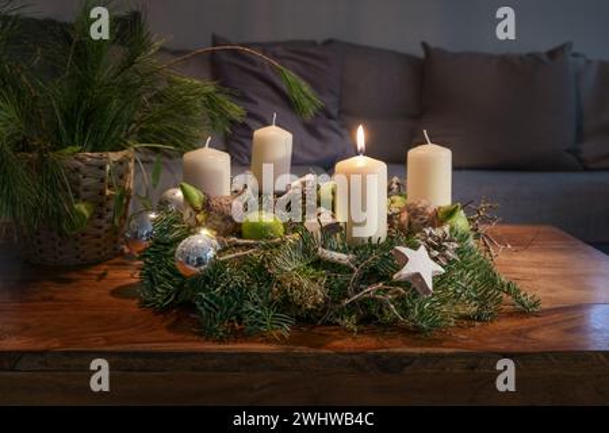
> Is the sofa cushion located at (502, 108)'s width under 0.3 m?
no
> Is the unlit white candle located at (271, 154)'s width under 0.1 m?
yes
> Is the white pillar candle located at (362, 195)'s width under 0.04 m?
no
> Is the white wooden star located at (417, 268)'s width under 0.1 m?
yes
> What's the spatial distance between the sofa cushion located at (502, 108) and the white wooden star located at (417, 268)?
about 1.93 m
> Of the sofa cushion located at (502, 108) and the woven wicker basket located at (100, 225), which sits deeper in the scene?
the sofa cushion
> Which one's longer overall, the white pillar candle located at (362, 195) or the unlit white candle located at (271, 154)?
the white pillar candle
